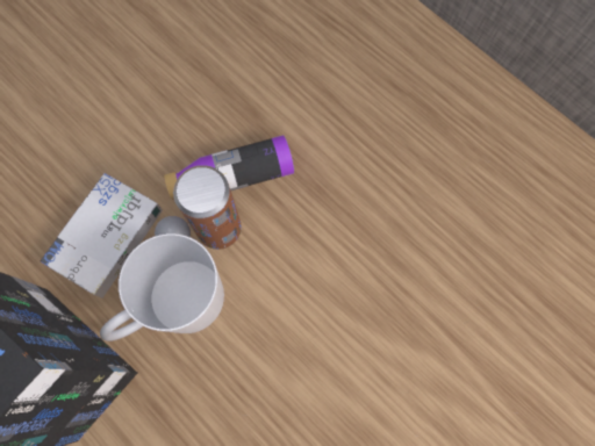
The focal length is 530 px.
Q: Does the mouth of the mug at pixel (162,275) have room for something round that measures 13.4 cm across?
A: No.
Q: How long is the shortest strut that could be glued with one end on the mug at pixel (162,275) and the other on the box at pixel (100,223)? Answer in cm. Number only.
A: 3.9
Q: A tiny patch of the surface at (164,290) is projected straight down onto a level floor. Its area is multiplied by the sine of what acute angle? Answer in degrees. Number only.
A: 90
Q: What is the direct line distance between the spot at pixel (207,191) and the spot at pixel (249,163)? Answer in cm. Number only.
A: 11.4
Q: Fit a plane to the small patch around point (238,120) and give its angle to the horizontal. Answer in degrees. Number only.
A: 0
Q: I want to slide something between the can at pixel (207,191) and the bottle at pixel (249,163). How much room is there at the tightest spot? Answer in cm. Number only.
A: 0.8
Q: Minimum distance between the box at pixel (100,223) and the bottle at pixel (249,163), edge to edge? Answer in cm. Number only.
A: 1.6
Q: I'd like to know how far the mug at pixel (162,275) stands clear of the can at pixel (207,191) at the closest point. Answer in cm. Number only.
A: 1.4
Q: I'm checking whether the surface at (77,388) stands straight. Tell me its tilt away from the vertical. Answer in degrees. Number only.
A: 0
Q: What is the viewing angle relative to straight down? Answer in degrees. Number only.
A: 16
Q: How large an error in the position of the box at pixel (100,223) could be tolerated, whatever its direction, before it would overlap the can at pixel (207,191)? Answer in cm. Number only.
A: 4.5
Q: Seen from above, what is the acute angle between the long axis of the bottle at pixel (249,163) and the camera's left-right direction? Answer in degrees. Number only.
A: 17
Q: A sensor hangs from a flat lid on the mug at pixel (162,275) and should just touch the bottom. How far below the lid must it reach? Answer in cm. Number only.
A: 9.7
